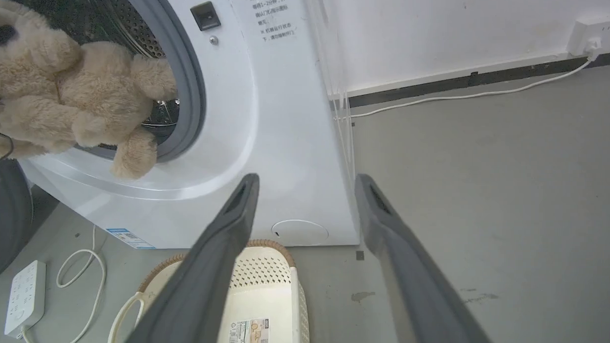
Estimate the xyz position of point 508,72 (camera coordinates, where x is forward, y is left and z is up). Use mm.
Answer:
(717, -615, 299)

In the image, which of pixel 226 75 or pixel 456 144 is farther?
pixel 456 144

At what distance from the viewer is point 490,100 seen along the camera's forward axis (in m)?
0.72

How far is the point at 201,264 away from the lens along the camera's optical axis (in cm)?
6.6

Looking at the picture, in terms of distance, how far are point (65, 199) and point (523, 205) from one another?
3.143 ft

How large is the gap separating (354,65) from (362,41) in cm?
7.5

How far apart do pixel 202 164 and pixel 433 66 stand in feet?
2.40

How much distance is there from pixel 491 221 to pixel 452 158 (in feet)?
0.61

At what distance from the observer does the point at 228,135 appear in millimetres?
333

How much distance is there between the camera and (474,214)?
51.7 centimetres

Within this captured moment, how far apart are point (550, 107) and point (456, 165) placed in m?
0.33

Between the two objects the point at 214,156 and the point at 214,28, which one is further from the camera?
the point at 214,156

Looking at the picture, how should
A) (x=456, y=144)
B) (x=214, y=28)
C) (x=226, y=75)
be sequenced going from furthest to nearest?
(x=456, y=144)
(x=226, y=75)
(x=214, y=28)

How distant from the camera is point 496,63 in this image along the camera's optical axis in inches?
27.98

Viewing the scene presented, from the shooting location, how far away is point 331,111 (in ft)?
0.90

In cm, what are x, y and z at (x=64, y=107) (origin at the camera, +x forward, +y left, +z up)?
(26.2, 27.9, 7.4)

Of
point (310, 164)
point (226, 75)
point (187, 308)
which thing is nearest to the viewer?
point (187, 308)

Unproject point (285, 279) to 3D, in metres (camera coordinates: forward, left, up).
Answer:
(0.493, 0.040, -0.218)

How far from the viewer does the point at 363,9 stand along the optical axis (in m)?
0.64

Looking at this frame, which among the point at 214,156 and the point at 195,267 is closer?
the point at 195,267

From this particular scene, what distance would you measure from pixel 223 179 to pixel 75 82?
0.715ft

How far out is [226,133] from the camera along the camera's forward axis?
0.33 meters

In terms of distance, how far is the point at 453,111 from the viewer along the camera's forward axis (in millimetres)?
731
